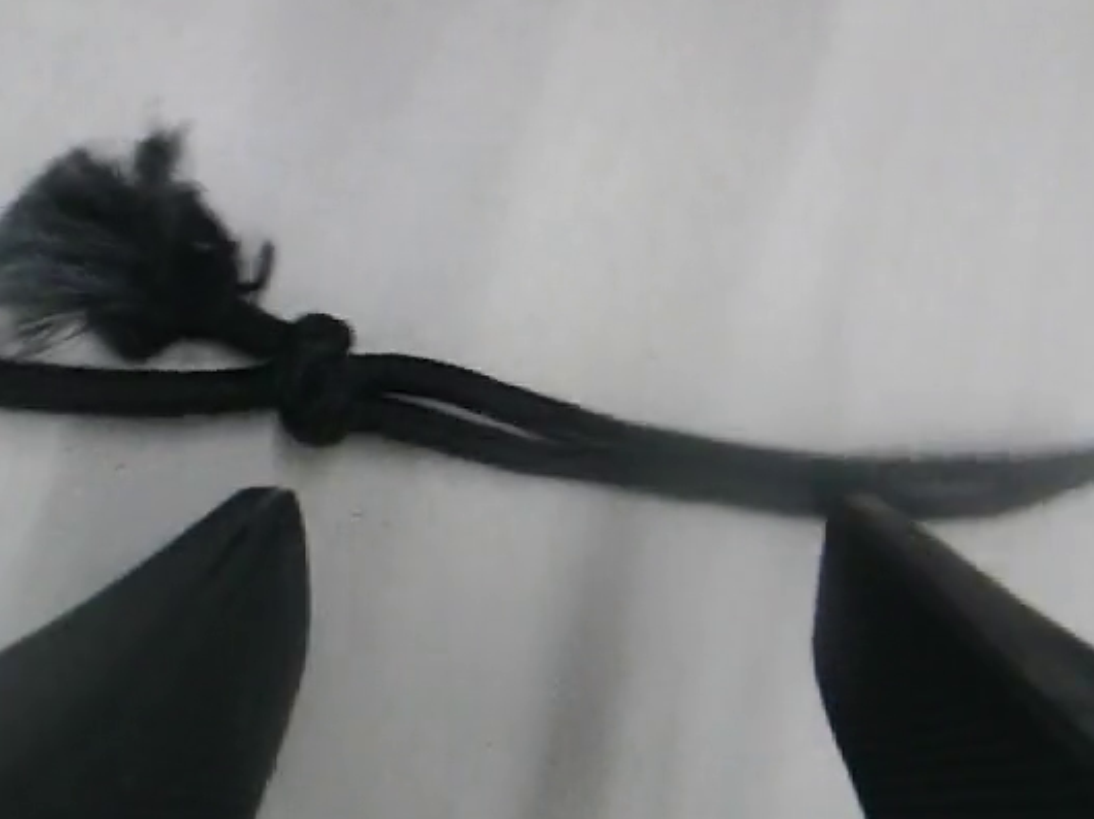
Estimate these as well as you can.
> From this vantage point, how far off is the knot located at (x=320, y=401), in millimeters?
174 mm.
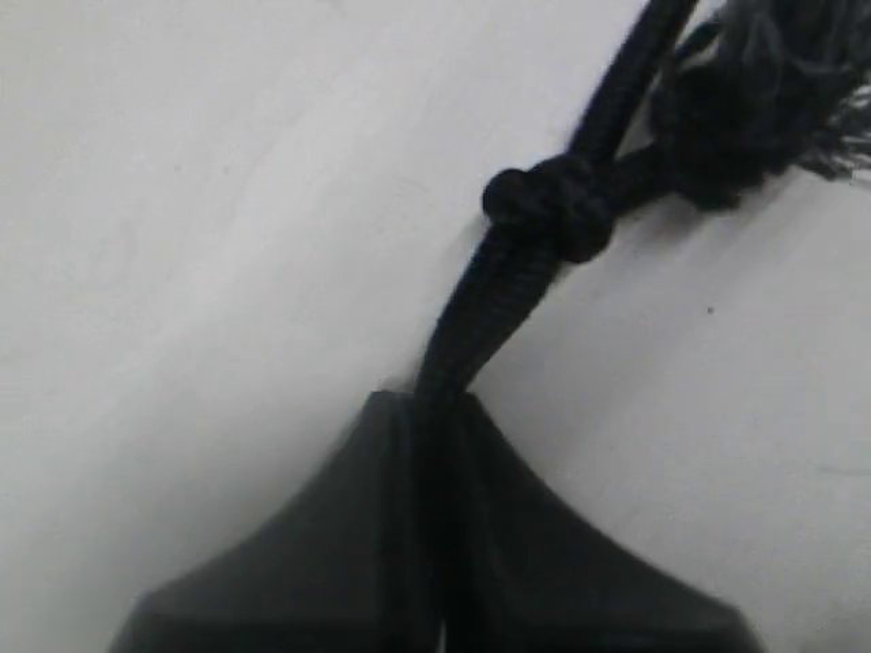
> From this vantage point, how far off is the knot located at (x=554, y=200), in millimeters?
114 mm.
